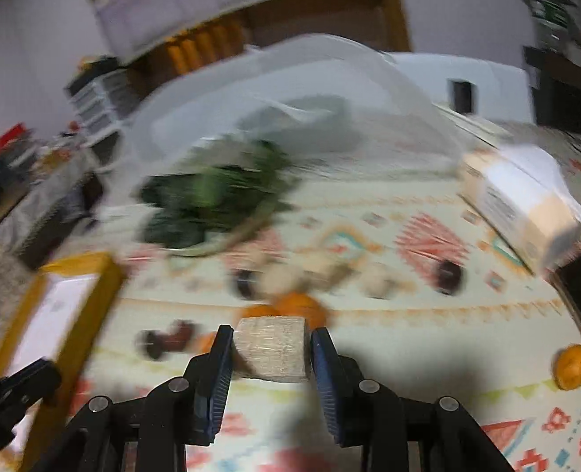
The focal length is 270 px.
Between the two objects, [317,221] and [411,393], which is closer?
[411,393]

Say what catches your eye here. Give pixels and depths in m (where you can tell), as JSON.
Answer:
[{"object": "tissue pack", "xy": [527, 209]}, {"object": "plum", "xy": [448, 275], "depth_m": 0.186}, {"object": "beige block", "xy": [272, 353], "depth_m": 0.103}]

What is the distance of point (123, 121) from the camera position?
117.6 cm

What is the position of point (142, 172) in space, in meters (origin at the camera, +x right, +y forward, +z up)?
(-0.307, 0.500, 0.140)

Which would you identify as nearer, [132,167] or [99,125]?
[132,167]

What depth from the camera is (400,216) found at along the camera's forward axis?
0.282 metres

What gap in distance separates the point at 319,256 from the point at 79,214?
0.556 m

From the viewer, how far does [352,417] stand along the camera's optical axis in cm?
6.5

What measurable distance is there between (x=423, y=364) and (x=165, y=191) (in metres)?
0.341

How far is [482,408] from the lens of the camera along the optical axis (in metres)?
0.120

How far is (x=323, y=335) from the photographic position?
108mm

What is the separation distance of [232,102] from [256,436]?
0.507m

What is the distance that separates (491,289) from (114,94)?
170.4 cm

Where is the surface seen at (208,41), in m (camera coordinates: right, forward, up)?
(-0.432, 1.210, 1.124)

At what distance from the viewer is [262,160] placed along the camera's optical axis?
0.323 meters

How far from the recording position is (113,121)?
1.184 metres

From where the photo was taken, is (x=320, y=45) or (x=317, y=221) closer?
(x=317, y=221)

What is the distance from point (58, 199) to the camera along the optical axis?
1.108m
